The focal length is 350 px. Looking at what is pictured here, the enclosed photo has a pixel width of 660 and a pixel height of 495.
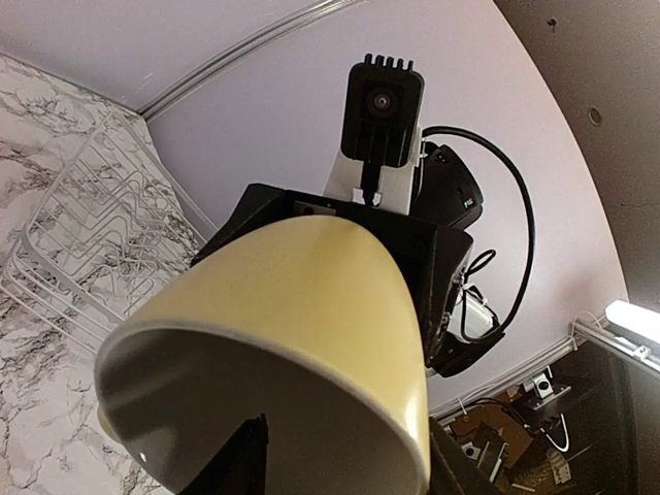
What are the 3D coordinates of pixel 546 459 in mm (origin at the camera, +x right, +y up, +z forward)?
(1721, -1685, 2162)

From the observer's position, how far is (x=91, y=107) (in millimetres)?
516

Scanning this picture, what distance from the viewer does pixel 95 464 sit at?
24.9 cm

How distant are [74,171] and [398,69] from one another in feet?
1.684

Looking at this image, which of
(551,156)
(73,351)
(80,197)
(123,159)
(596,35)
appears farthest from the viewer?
(596,35)

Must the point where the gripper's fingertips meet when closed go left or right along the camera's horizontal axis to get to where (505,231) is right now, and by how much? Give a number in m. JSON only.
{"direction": "right", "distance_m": 0.393}

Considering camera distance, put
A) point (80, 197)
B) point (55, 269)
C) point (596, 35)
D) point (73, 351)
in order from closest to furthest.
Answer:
point (73, 351), point (55, 269), point (80, 197), point (596, 35)

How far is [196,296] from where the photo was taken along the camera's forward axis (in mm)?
62

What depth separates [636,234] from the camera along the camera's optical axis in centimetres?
167.2

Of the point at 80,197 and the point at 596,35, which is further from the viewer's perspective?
the point at 596,35

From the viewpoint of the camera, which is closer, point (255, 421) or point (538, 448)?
point (255, 421)

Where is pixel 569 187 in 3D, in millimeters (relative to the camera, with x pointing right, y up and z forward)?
(576, 166, 718)

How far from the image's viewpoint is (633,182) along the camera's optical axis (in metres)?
1.551

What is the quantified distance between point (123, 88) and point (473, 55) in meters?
0.823

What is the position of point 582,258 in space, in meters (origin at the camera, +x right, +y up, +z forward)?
(0.621, -0.010, 0.731)

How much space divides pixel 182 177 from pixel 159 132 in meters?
0.146

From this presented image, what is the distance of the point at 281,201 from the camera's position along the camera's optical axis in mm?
175

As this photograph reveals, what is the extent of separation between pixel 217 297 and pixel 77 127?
0.625 meters

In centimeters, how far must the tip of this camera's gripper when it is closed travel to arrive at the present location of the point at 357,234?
6.8

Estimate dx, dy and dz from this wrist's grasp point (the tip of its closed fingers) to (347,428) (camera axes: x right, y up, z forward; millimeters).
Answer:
(2, -4, 11)

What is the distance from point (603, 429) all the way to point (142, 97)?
3978 mm

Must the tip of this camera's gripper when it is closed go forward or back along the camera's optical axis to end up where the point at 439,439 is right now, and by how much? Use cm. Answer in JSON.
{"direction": "back", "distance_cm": 1.7}

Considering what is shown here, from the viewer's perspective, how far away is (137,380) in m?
0.080

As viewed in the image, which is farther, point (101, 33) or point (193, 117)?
point (193, 117)

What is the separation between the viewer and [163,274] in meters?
0.556

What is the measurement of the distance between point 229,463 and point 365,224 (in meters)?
0.132

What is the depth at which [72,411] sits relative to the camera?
10.25 inches
